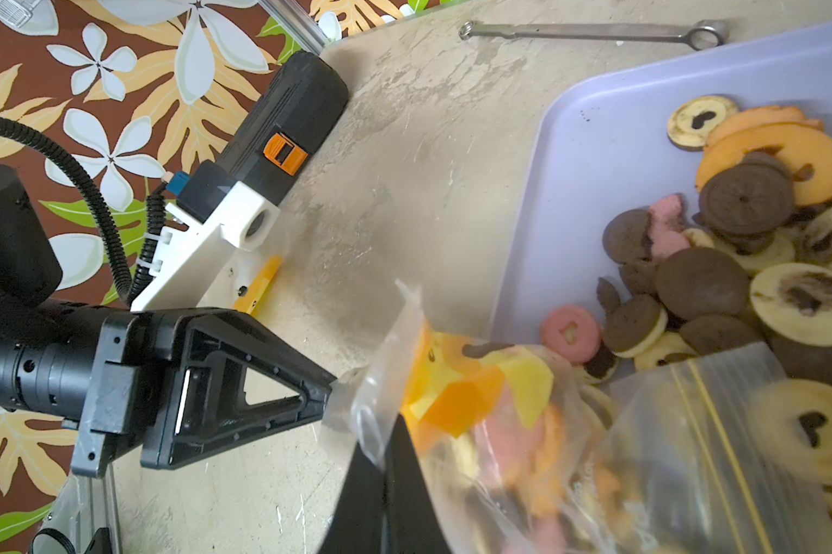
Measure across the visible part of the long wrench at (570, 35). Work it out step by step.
Actual size ≈ 23.6 cm
Opposite edges: (458, 35), (726, 35)
Size in the image = 726 - 458 = 268 px
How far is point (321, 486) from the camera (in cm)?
27.7
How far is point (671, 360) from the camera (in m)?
0.158
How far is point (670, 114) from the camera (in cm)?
22.3
